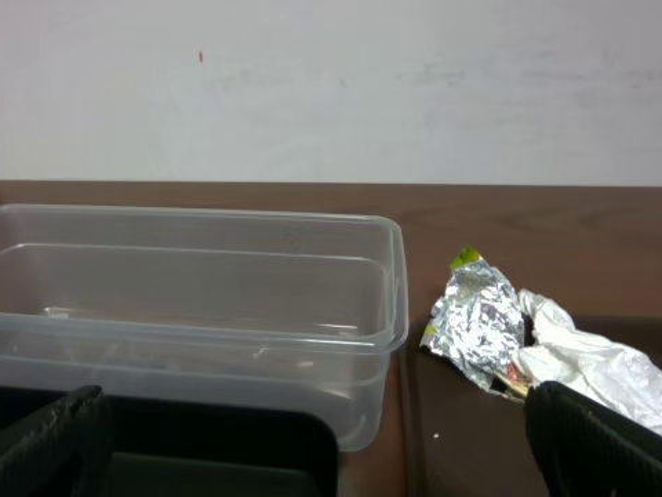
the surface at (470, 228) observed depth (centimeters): 51.5
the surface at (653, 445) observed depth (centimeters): 6.7
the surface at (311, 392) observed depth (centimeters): 24.3
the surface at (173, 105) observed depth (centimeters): 58.8
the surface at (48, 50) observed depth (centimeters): 56.4
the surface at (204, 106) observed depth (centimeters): 58.6
